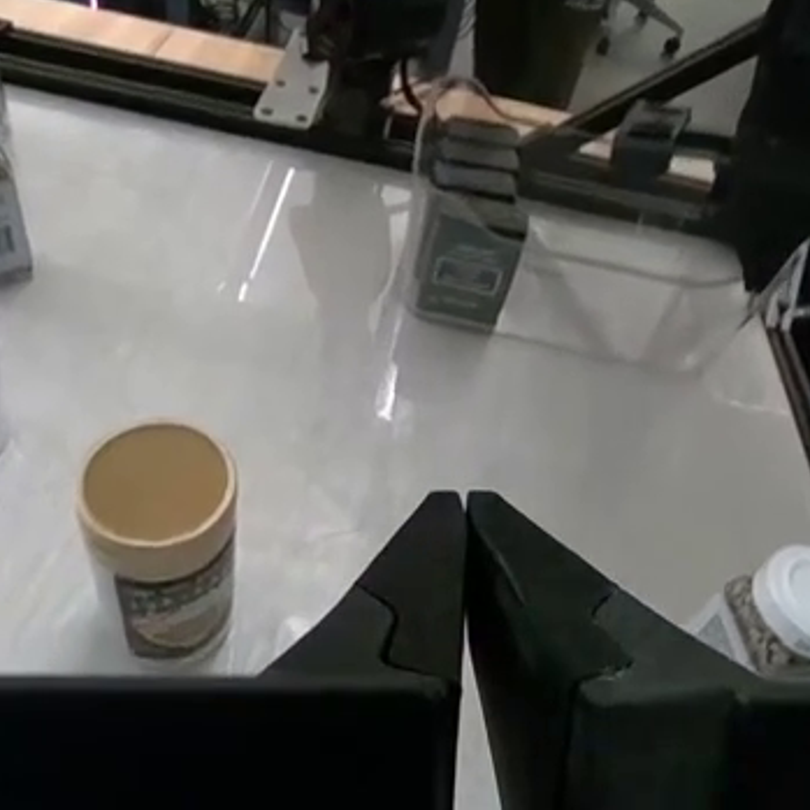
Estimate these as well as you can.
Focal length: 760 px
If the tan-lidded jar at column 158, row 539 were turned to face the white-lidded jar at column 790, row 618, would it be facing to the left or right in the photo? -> Right
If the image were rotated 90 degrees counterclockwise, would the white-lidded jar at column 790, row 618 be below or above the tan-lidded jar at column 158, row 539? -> Above
